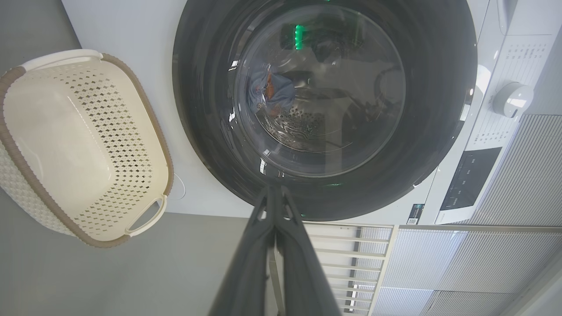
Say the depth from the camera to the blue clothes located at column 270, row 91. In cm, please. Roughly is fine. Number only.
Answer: 40
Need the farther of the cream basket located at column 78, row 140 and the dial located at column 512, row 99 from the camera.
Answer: cream basket
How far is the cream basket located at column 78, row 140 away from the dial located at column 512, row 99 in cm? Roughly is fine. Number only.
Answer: 75
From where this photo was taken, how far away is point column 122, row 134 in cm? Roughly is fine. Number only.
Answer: 44
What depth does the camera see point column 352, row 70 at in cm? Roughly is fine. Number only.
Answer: 34
